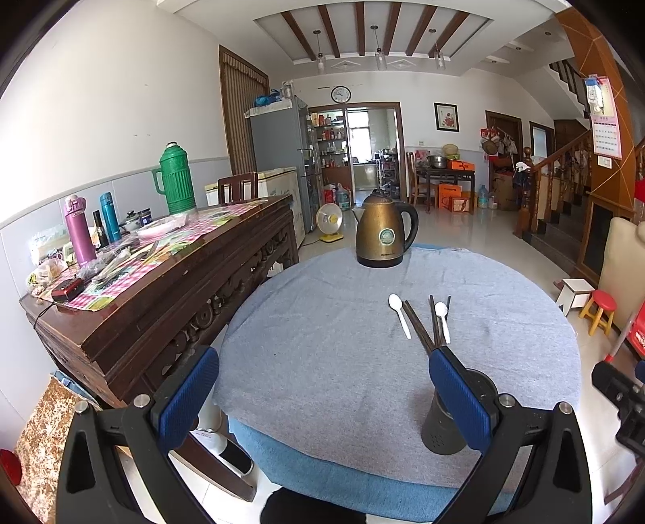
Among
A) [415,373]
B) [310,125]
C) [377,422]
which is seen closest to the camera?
[377,422]

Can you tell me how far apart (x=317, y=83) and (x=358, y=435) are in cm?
511.1

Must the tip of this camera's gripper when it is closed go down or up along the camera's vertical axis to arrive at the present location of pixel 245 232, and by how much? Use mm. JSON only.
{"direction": "up", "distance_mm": 161}

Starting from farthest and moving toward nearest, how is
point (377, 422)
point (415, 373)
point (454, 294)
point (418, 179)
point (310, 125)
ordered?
1. point (418, 179)
2. point (310, 125)
3. point (454, 294)
4. point (415, 373)
5. point (377, 422)

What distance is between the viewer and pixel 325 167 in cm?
444.1

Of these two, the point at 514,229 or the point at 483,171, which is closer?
the point at 514,229

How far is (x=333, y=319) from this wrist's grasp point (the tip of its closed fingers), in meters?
0.418

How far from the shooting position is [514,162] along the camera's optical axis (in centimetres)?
357.1

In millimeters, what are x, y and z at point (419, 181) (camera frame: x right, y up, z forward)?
(1798, 1760, 4086)

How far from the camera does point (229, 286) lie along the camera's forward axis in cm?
60.2

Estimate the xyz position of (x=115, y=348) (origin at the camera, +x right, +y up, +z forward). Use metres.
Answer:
(-0.304, -0.105, 0.258)

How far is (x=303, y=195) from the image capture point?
289.0 cm

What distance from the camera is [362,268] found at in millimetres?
754

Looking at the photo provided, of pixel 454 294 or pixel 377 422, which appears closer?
pixel 377 422

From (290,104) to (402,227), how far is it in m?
2.656

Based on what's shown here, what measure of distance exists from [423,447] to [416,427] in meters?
0.035

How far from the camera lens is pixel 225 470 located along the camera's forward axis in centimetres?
47.3

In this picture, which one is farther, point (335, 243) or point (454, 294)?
point (335, 243)

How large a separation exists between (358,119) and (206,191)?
3.683 meters

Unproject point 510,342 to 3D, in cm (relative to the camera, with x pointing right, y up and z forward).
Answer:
(38.3, -13.4, 38.4)

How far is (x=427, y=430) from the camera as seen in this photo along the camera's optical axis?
250mm

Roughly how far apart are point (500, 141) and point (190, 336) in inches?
224.58

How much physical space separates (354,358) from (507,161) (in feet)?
17.901

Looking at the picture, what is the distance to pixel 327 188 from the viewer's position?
4.233m

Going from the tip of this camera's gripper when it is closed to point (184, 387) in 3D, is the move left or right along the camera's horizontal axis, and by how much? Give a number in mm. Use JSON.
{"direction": "left", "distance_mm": 54}

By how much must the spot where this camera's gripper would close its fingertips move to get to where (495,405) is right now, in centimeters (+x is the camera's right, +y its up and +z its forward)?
(6.3, -1.2, -6.6)

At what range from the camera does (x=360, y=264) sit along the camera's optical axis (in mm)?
792
